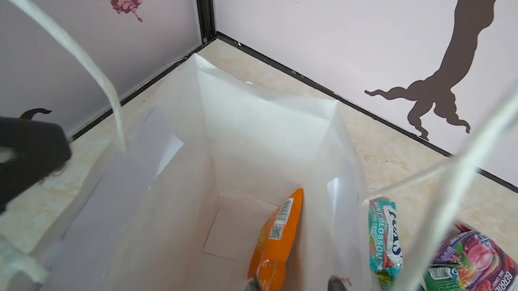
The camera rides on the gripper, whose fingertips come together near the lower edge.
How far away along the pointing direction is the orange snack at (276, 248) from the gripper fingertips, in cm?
About 11.8 centimetres.

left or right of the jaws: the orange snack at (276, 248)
Left.

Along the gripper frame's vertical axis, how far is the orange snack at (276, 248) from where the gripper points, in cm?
Down 10.3 centimetres.

